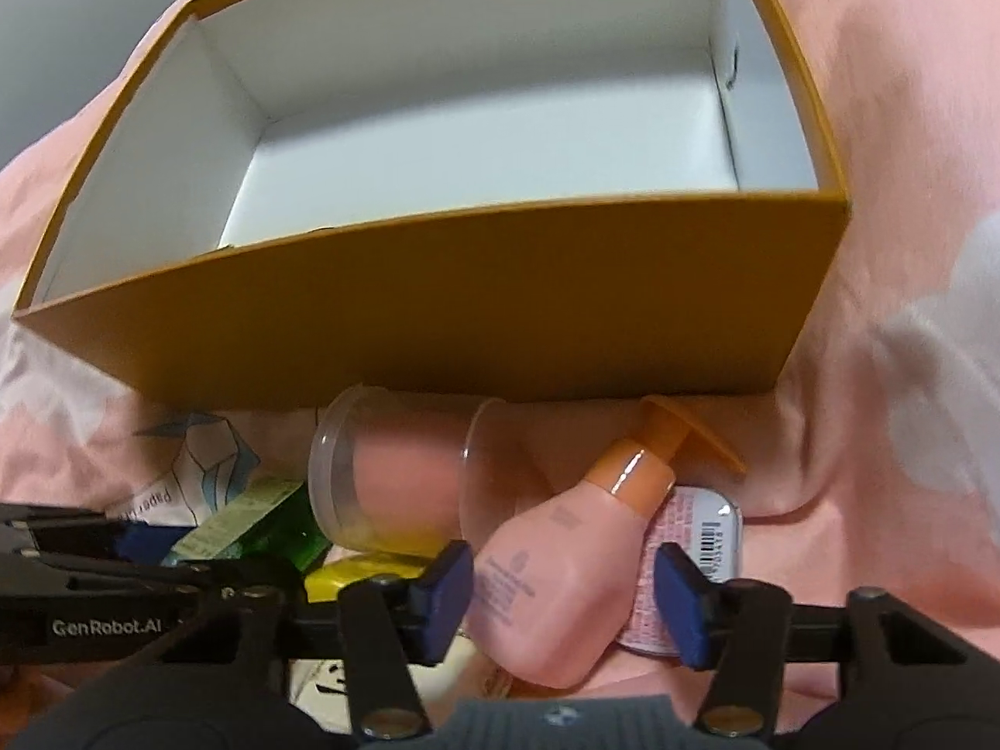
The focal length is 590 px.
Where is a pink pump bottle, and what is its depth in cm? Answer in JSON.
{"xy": [558, 572], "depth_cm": 16.8}
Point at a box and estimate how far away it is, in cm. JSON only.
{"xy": [519, 145], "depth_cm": 27.7}
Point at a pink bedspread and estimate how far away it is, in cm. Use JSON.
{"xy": [970, 435], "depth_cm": 13.0}
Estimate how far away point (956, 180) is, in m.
0.128
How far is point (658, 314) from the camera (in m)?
0.163
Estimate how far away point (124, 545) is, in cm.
18.6
